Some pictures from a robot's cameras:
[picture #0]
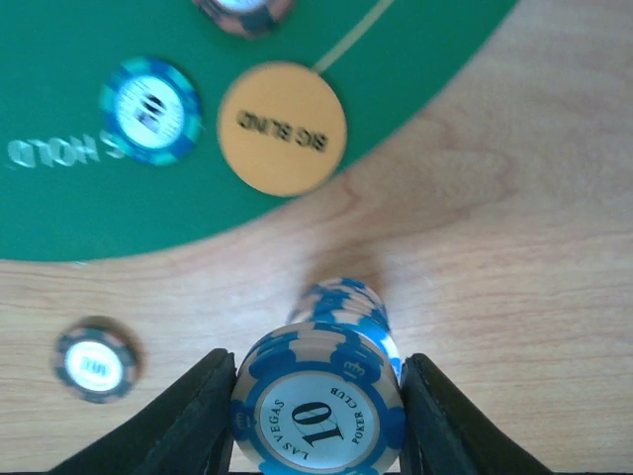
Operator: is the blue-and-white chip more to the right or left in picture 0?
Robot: Left.
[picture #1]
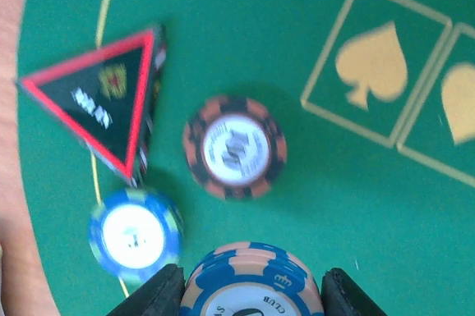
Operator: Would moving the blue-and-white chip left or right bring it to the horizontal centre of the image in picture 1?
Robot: Right.
